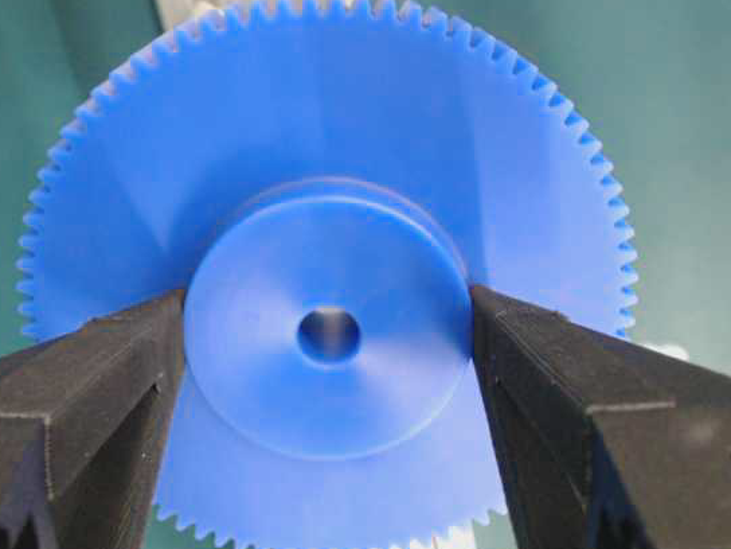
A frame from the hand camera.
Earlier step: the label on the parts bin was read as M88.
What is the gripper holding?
The hub of a toothed wheel
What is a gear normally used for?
Transmitting rotation between machine parts
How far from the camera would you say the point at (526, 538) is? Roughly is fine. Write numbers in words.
five inches
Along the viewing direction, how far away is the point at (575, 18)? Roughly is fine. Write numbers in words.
eleven inches
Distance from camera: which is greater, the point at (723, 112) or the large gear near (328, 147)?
the point at (723, 112)
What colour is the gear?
Blue
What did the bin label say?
The bin label said M88.
